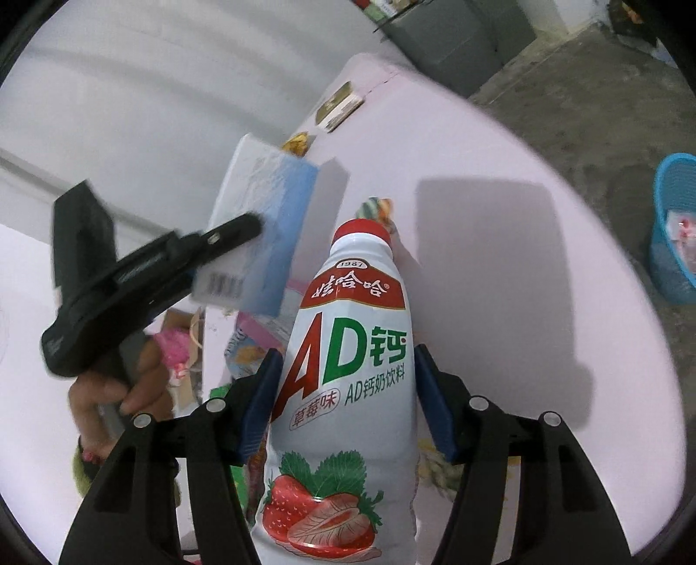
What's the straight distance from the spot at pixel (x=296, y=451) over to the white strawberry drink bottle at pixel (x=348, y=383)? 3.0 cm
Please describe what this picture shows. A wide-angle view shows a gripper around a white bottle with a strawberry label above a pale table, while a hand with a black device and a blue and white box appear to the left.
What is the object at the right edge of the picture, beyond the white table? It is a blue plastic basket or bin.
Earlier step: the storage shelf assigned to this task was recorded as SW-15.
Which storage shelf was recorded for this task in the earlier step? Shelf SW-15
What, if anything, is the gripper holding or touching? A white strawberry-flavoured drink bottle
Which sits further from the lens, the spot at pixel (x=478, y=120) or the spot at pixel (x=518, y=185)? the spot at pixel (x=478, y=120)
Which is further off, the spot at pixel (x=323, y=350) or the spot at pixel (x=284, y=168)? the spot at pixel (x=284, y=168)
